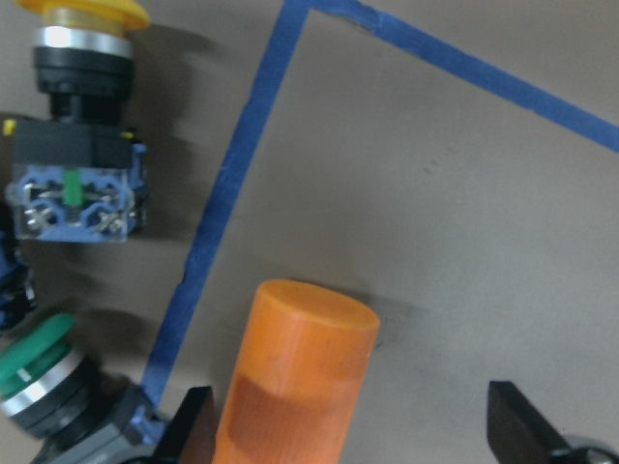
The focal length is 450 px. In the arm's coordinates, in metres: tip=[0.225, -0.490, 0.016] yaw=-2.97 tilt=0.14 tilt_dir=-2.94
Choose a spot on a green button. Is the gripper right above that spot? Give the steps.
Green button: pixel (40, 373)
Going straight down, the gripper lands at: (346, 394)
Offset right in the picture ≈ -0.102 m
Offset up in the picture ≈ 0.016 m
Picture right, in the arm's axes = (cos(yaw), sin(yaw)) = (cos(-2.97), sin(-2.97)) = (-0.985, -0.171)
Picture up, in the arm's axes = (-sin(yaw), cos(yaw)) = (0.171, -0.985)
Move = offset right × picture right + offset up × picture up = -0.102 × (-0.985, -0.171) + 0.016 × (0.171, -0.985) = (0.103, 0.002) m
Target = tip + move = (0.225, -0.490) + (0.103, 0.002) = (0.328, -0.488) m
Length of the move = √(0.103² + 0.002²) = 0.103 m
Lined up (within 0.02 m)? 0.103 ≥ 0.02, so no
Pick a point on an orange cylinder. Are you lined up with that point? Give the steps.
Orange cylinder: pixel (294, 373)
Going straight down, the gripper lands at: (346, 394)
Offset right in the picture ≈ -0.020 m
Offset up in the picture ≈ 0.014 m
Picture right, in the arm's axes = (cos(yaw), sin(yaw)) = (cos(-2.97), sin(-2.97)) = (-0.985, -0.171)
Picture up, in the arm's axes = (-sin(yaw), cos(yaw)) = (0.171, -0.985)
Move = offset right × picture right + offset up × picture up = -0.020 × (-0.985, -0.171) + 0.014 × (0.171, -0.985) = (0.022, -0.010) m
Target = tip + move = (0.225, -0.490) + (0.022, -0.010) = (0.247, -0.500) m
Length of the move = √(0.022² + (-0.010)²) = 0.024 m
Lined up (within 0.02 m)? 0.024 ≥ 0.02, so no
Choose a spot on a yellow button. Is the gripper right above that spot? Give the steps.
Yellow button: pixel (78, 117)
Going straight down, the gripper lands at: (346, 394)
Offset right in the picture ≈ -0.087 m
Offset up in the picture ≈ 0.098 m
Picture right, in the arm's axes = (cos(yaw), sin(yaw)) = (cos(-2.97), sin(-2.97)) = (-0.985, -0.171)
Picture up, in the arm's axes = (-sin(yaw), cos(yaw)) = (0.171, -0.985)
Move = offset right × picture right + offset up × picture up = -0.087 × (-0.985, -0.171) + 0.098 × (0.171, -0.985) = (0.102, -0.082) m
Target = tip + move = (0.225, -0.490) + (0.102, -0.082) = (0.327, -0.572) m
Length of the move = √(0.102² + (-0.082)²) = 0.131 m
Lined up (within 0.02 m)? 0.131 ≥ 0.02, so no
